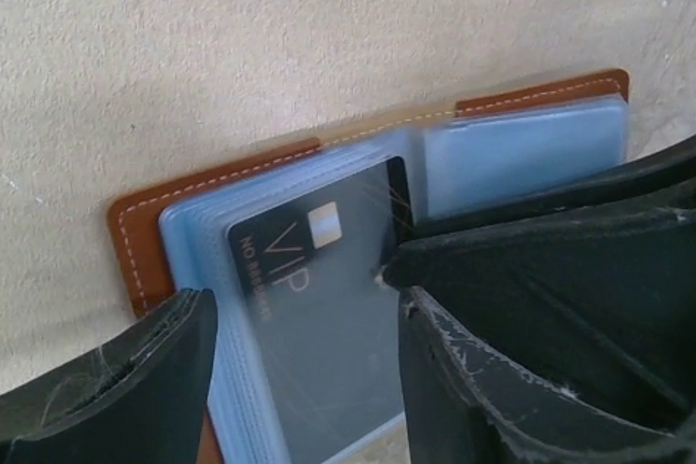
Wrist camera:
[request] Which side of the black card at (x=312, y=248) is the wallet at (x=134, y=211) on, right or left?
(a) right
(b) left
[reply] (b) left
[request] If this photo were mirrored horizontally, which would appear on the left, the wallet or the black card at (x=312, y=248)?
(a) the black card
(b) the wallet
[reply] (a) the black card
